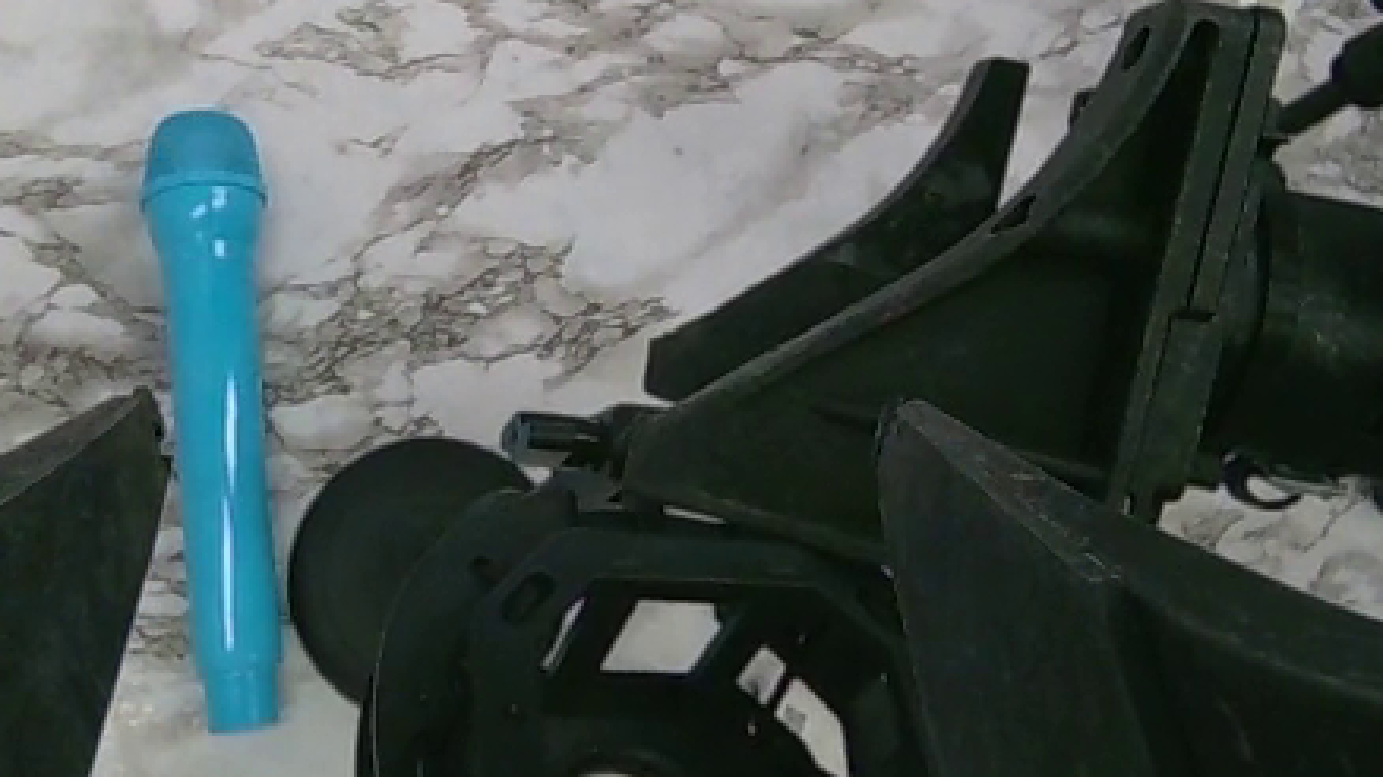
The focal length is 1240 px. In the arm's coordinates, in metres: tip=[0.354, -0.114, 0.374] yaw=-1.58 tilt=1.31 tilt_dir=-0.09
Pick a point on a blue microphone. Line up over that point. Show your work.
Blue microphone: at (216, 421)
Where the gripper would land: (419, 550)
Gap right in the picture ≈ -0.038 m
Gap up in the picture ≈ 0.096 m
Picture right, in the arm's axes = (cos(yaw), sin(yaw)) = (cos(-1.58), sin(-1.58)) = (-0.009, -1.000)
Picture up, in the arm's axes = (-sin(yaw), cos(yaw)) = (1.000, -0.009)
Move = gap right * picture right + gap up * picture up = -0.038 * (-0.009, -1.000) + 0.096 * (1.000, -0.009) = (0.096, 0.037) m
New position = tip + move = (0.354, -0.114) + (0.096, 0.037) = (0.450, -0.077) m
Distance to move = sqrt(0.096^2 + 0.037^2) = 0.103 m
Already lined up (within 0.02 m)? 0.103 >= 0.02, so no
